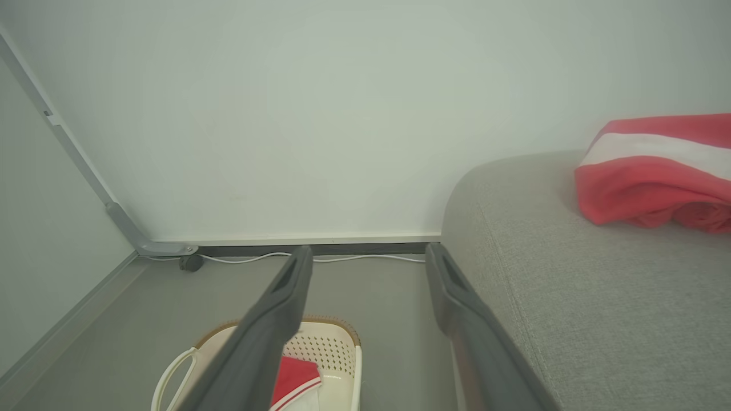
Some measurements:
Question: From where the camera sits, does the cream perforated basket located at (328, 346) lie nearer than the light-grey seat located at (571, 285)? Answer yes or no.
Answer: no

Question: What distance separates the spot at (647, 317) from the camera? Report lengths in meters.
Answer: Around 0.20 m.

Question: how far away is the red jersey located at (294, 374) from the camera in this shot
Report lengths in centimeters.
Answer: It's about 53 cm away.

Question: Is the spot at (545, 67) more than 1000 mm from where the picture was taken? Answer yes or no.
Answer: no

